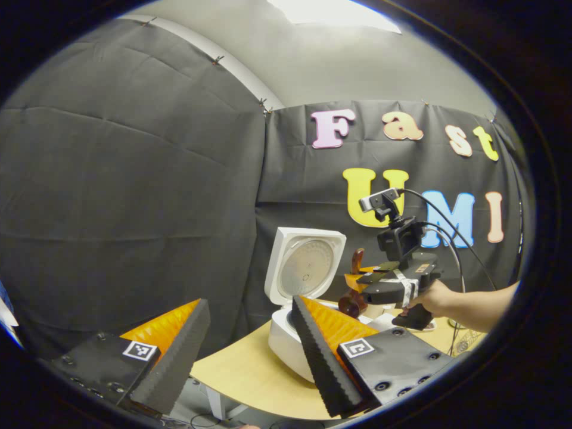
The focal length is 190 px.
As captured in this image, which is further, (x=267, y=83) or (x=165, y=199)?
(x=267, y=83)

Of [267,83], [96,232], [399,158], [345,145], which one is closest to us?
[96,232]

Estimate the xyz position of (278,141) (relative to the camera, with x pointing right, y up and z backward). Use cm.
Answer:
(-3.5, 58.4, -125.8)

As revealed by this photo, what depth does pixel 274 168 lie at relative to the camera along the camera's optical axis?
47.81 inches

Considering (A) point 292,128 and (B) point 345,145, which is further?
(A) point 292,128

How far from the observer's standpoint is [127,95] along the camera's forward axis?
1.140 feet

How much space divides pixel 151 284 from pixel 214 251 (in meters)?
0.37

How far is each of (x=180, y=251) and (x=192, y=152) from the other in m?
0.48

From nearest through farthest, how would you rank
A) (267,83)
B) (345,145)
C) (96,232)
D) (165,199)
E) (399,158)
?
(96,232) → (165,199) → (399,158) → (345,145) → (267,83)

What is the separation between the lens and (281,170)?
3.914 feet

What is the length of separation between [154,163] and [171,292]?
57.9 centimetres

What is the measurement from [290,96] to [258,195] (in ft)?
8.40

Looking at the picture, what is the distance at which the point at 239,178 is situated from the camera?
1045 mm

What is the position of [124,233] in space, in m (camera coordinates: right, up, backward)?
(-0.500, -0.070, -0.437)

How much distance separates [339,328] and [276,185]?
3.690 feet

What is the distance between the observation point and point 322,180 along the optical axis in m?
1.07

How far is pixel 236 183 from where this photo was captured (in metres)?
1.02

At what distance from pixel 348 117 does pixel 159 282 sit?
1.45 metres

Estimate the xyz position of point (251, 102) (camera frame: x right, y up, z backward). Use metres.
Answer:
(-0.209, 0.922, -1.145)

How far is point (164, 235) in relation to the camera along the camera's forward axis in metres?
0.59

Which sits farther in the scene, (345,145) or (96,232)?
(345,145)

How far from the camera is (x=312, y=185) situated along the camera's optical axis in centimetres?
108.9

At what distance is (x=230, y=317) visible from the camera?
0.97 metres
